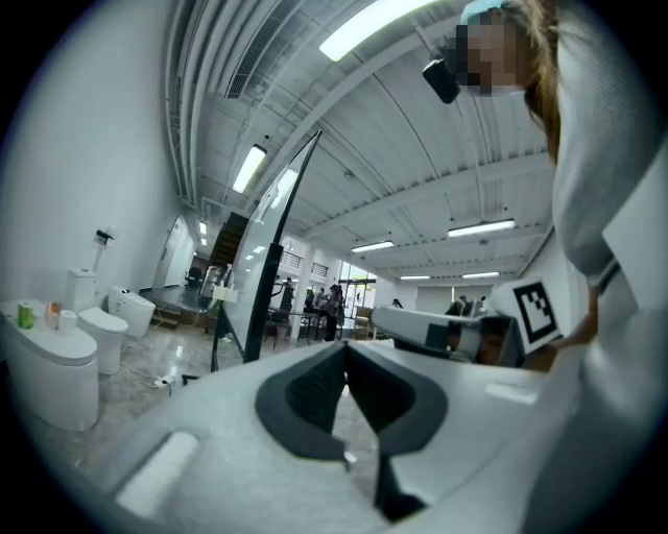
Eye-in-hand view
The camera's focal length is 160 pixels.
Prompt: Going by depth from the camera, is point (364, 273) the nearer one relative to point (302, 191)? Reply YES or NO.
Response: NO

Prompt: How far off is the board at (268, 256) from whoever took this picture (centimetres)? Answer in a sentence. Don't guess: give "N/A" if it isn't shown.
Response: I'd say 39 centimeters.

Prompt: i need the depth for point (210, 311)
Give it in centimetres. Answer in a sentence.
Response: It's roughly 263 centimeters from the lens.

